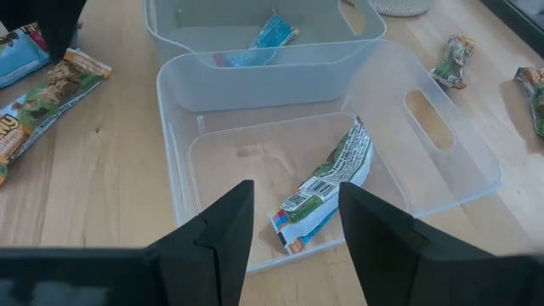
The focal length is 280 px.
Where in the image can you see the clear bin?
[450,161]

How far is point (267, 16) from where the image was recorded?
0.326m

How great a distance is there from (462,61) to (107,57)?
15.80 inches

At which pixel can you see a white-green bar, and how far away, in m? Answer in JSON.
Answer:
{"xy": [327, 184], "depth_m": 0.202}

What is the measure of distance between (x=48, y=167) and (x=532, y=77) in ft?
1.723

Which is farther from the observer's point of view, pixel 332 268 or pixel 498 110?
pixel 498 110

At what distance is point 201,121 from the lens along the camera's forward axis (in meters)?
0.249

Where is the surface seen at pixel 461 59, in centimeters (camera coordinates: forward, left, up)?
(33.2, -23.2, 11.4)

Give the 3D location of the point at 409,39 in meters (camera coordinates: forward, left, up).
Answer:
(0.379, -0.192, 0.158)

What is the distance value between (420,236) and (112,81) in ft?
0.926

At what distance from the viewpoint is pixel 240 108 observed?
0.260 m

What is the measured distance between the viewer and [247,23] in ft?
1.071

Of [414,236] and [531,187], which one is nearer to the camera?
[414,236]

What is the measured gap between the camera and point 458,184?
0.256m

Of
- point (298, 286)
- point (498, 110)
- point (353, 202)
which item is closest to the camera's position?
point (353, 202)

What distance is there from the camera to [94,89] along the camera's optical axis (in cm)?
24.9

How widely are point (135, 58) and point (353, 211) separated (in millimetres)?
276

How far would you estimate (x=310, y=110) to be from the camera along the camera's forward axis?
0.910 feet

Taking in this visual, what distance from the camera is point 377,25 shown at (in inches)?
9.51
